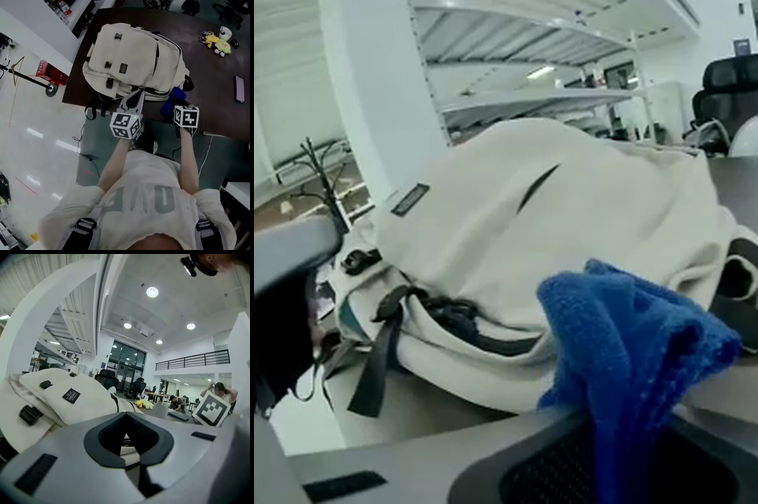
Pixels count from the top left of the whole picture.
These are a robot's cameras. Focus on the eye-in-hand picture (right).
The distance from the camera to the cloth at pixel x=628, y=340 is 79 millimetres.
In the depth comparison of pixel x=464, y=310 and pixel x=531, y=338, the closer one is pixel x=531, y=338.
Straight-line distance, pixel x=530, y=343 to the cloth at pixel x=628, y=340: 74 millimetres.
